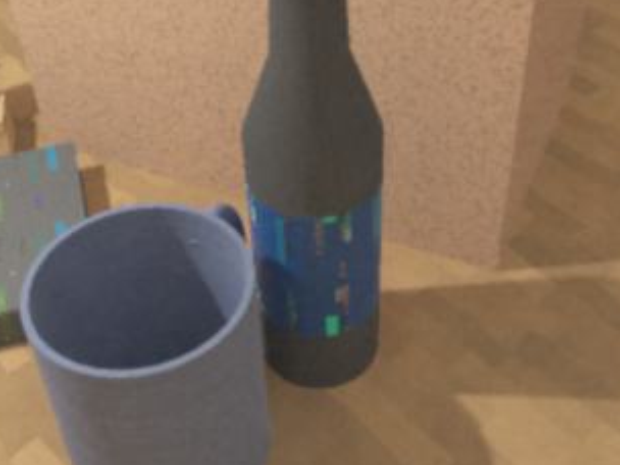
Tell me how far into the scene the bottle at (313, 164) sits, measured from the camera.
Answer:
0.363 metres.
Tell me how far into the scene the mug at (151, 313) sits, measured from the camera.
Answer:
0.442 metres.
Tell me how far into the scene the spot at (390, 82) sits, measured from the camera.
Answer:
0.455 metres.
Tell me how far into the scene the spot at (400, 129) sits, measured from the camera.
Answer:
0.473 metres.
